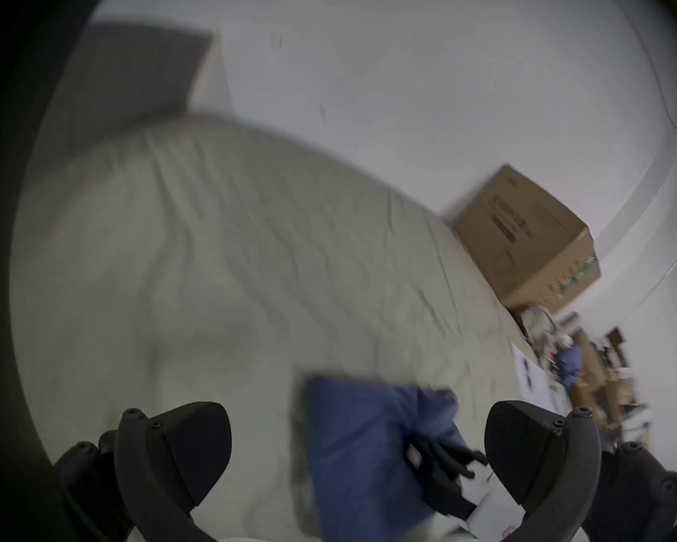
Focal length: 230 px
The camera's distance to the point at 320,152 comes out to 32.9 inches.
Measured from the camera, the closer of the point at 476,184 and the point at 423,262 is the point at 423,262.
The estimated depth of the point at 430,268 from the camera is 23.1 inches.
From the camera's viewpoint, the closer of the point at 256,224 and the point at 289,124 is the point at 256,224.
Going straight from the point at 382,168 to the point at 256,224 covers 33.2 inches.
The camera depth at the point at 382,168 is 40.3 inches.
